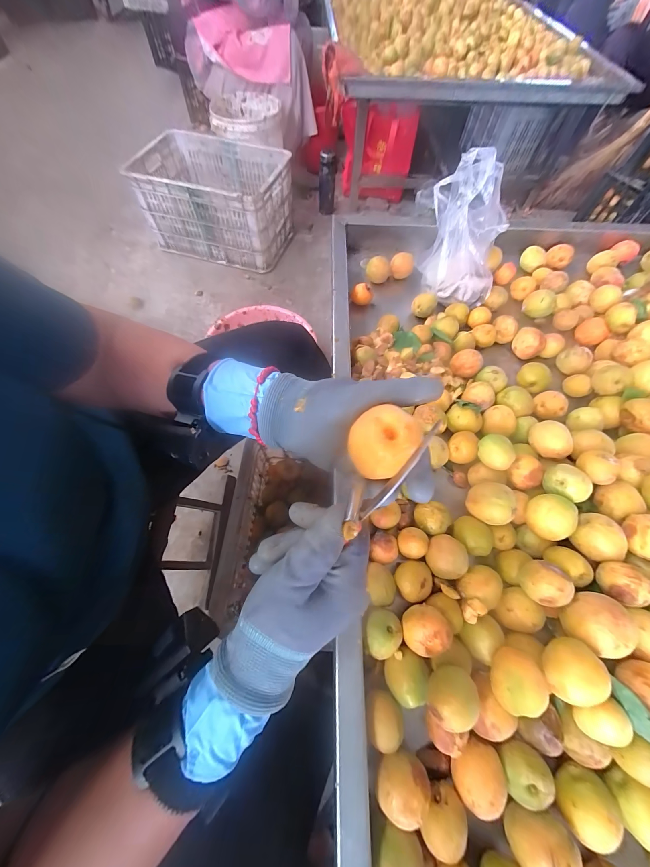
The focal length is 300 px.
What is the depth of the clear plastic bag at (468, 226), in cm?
49.6
